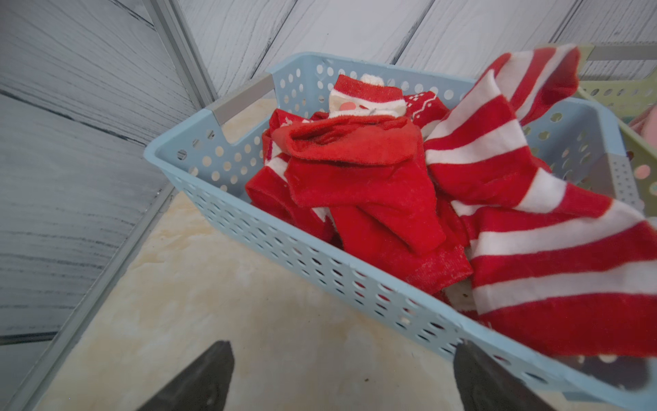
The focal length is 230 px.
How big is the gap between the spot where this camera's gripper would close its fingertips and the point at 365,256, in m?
0.06

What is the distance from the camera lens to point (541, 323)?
0.348ft

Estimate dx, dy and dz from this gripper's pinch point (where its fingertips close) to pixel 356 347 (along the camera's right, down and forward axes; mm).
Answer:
(14, 34, 65)

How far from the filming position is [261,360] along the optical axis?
15.8 centimetres

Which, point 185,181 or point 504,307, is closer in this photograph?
point 504,307

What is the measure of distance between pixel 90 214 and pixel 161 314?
157 millimetres

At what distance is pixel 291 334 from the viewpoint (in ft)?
0.55

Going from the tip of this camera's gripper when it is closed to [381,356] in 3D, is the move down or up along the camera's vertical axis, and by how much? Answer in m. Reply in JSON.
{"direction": "down", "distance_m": 0.038}

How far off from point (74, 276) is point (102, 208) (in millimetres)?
69

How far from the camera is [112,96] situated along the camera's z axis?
10.23 inches

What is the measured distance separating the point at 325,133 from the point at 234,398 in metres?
0.17

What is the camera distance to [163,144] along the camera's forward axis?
165mm

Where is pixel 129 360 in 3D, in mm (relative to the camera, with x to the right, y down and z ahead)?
(-144, 92, 159)

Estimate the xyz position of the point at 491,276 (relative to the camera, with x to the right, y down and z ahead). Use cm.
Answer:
(9.0, 3.2, 13.4)

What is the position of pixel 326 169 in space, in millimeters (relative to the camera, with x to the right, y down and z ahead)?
(-6, -27, 136)

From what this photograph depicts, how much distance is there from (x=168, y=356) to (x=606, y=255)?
0.26m

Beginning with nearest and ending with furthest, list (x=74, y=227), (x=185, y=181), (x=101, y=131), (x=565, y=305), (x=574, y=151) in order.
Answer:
(x=565, y=305)
(x=185, y=181)
(x=574, y=151)
(x=74, y=227)
(x=101, y=131)

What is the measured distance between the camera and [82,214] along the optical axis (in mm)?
235

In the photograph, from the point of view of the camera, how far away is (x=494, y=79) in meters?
0.14

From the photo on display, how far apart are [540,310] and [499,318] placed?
2.0 centimetres

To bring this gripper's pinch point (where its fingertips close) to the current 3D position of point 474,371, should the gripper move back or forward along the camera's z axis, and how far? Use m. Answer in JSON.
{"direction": "back", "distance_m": 0.018}

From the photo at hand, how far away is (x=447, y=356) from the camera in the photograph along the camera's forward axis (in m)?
0.14

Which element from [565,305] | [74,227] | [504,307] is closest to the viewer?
[565,305]

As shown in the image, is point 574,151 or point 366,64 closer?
point 574,151

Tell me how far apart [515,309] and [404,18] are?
1.154ft

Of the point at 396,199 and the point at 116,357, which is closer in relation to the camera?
the point at 396,199

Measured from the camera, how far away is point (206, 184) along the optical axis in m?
0.14
